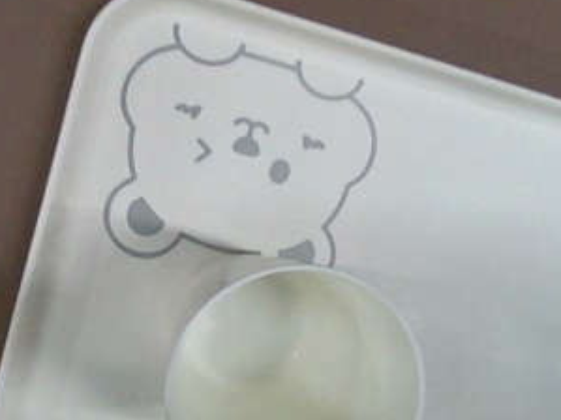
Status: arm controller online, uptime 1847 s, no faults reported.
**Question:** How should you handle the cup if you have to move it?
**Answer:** I should grip it gently and keep it upright, in case there is liquid inside that could spill.

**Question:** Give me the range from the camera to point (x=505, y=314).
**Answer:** Roughly 318 mm

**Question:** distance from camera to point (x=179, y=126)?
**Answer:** Roughly 277 mm

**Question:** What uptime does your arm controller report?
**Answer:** My arm controller reports an uptime of 1847 s.

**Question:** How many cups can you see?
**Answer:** I can see one cup.

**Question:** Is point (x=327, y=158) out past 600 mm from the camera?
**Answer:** No

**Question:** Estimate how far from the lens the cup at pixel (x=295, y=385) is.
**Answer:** Roughly 292 mm

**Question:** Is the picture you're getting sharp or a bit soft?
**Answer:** It's a bit soft, with slightly blurry edges and some graininess.

